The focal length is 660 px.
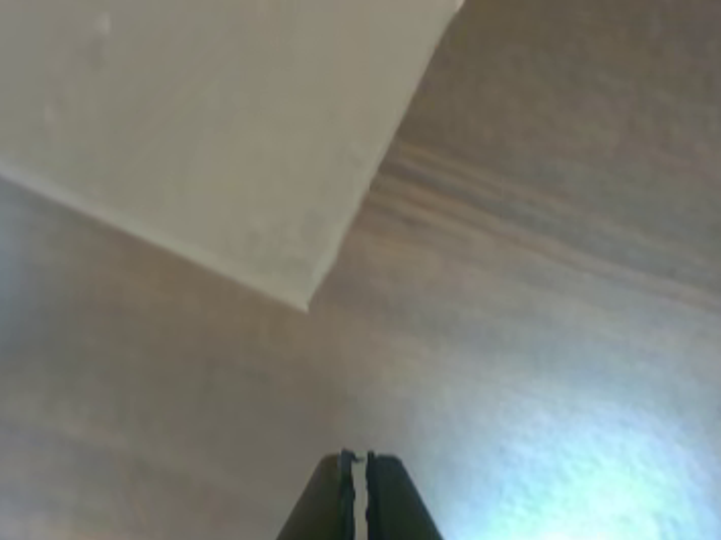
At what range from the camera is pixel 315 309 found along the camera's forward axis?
34.8 cm

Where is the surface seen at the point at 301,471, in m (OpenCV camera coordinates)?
(-0.033, 0.112, 0.369)

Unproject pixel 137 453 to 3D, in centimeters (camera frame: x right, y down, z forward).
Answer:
(-12.4, 10.2, 36.9)

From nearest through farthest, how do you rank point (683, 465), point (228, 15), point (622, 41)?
point (228, 15) < point (622, 41) < point (683, 465)

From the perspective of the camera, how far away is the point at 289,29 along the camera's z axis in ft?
0.89

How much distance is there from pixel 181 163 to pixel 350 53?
0.09m

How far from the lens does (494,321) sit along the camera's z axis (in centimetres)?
34.6

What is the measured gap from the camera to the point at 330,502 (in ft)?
0.25

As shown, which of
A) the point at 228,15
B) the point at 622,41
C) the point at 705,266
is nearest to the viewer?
the point at 228,15

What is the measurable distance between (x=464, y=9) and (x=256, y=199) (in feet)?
0.45

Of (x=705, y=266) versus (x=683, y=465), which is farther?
(x=683, y=465)

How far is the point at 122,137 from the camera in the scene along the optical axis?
282 mm

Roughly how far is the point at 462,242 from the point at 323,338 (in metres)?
0.09

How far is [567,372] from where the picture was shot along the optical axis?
13.84 inches

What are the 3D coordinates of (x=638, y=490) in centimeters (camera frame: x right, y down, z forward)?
(15.4, 12.2, 36.6)

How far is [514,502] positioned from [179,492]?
18.7cm

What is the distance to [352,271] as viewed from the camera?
0.34 metres

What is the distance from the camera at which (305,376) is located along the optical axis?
0.36 meters

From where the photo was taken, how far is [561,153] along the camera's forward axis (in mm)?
326

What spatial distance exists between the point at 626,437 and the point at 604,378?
0.121 ft

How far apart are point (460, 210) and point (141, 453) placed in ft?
0.72

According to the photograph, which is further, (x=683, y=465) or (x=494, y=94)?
(x=683, y=465)

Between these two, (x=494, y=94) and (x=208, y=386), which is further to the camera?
(x=208, y=386)
